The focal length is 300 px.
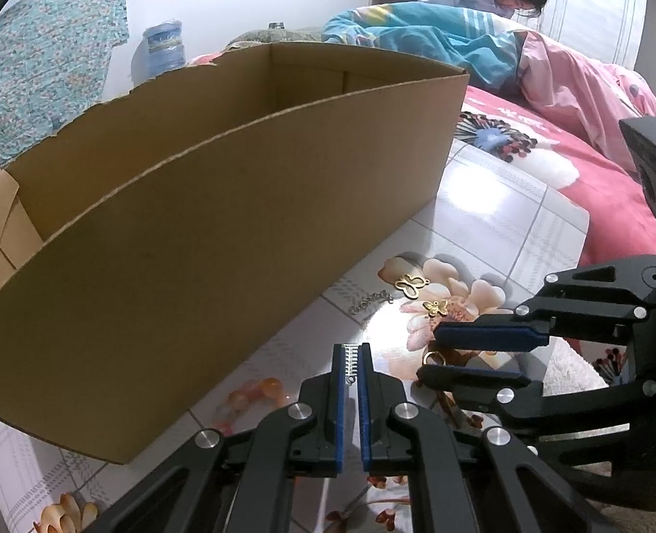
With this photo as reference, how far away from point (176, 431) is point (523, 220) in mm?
287

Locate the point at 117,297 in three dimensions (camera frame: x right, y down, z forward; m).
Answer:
(-0.057, 0.007, 0.064)

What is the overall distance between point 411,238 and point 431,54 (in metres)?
0.538

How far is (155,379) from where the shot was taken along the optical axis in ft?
0.299

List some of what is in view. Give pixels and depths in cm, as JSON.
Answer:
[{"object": "open cardboard box", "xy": [231, 230], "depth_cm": 8.6}]

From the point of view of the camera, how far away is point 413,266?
0.603ft

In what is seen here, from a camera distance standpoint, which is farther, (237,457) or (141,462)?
(141,462)

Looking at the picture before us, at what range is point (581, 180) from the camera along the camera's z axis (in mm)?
235

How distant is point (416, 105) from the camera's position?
0.122 m

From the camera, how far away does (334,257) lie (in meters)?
0.153

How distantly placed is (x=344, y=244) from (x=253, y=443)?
10.9 centimetres

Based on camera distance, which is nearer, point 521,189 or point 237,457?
point 237,457

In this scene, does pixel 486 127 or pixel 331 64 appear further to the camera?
pixel 486 127

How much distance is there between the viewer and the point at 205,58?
0.626 metres

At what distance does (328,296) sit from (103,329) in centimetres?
12.2

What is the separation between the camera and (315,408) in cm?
8.0

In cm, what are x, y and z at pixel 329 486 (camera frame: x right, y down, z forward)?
(-0.1, 9.4, 10.1)

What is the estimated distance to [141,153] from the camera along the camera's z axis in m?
0.214
